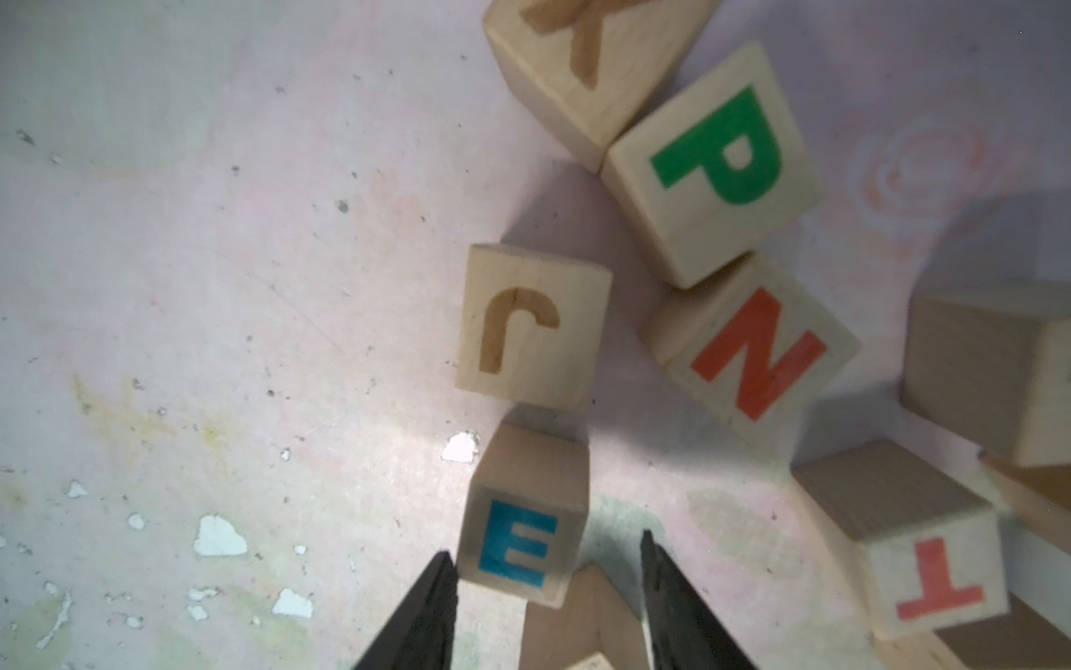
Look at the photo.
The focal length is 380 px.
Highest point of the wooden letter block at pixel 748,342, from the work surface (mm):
28
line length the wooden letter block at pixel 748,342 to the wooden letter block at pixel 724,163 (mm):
32
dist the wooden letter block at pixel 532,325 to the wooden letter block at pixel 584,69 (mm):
44
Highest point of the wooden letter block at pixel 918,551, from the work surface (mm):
28
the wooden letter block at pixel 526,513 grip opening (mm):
28
